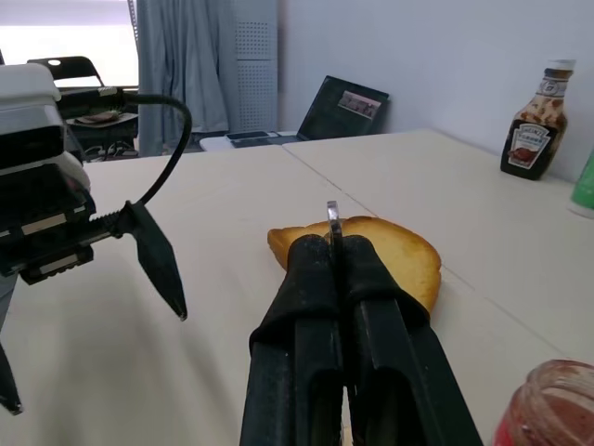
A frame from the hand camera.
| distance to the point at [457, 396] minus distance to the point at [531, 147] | -21.5 inches. |
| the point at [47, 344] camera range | 10.8 inches. |
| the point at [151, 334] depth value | 11.3 inches. |
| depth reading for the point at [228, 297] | 13.0 inches. |
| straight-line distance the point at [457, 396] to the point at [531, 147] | 26.7 inches. |
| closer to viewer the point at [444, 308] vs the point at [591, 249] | The point at [444, 308]. |
